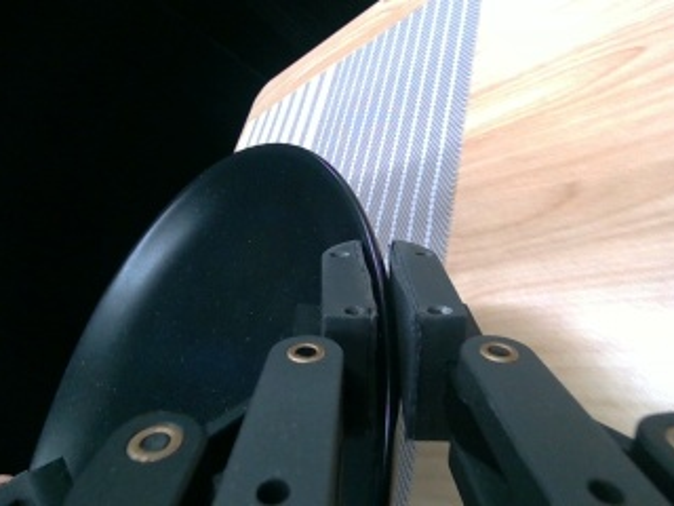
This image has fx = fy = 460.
### Which one is less deep in the scene, the spot at (x=262, y=266) or the spot at (x=371, y=448)?
the spot at (x=371, y=448)

### Which one is less deep in the scene, the spot at (x=504, y=218) or the spot at (x=620, y=420)?
the spot at (x=620, y=420)

### Which one is less deep in the scene, the spot at (x=605, y=34) or the spot at (x=156, y=39)?
the spot at (x=605, y=34)

### Along the viewing direction, how far away is the spot at (x=649, y=30) (m)?
Its depth is about 0.188 metres.

